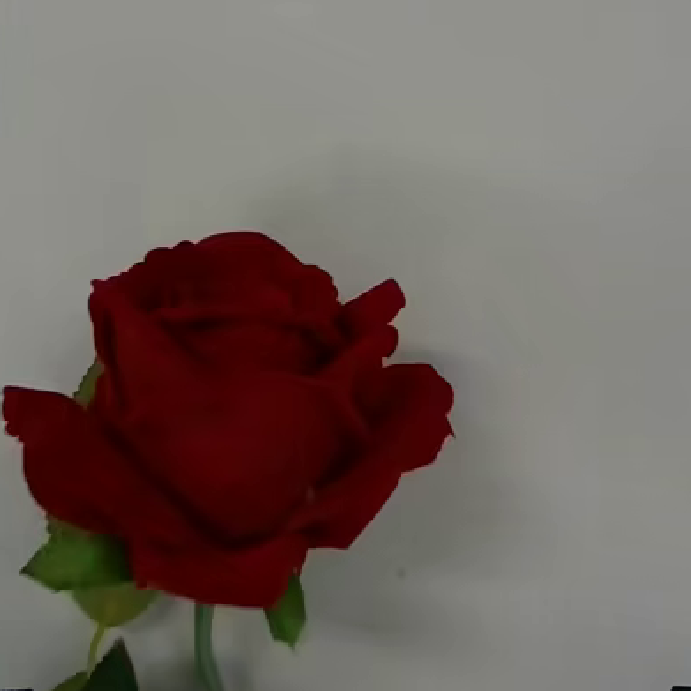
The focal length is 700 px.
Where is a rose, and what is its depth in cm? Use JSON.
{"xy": [225, 417], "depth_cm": 12.1}
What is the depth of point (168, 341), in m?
0.13
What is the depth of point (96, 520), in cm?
13.4
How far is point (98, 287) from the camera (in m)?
0.13
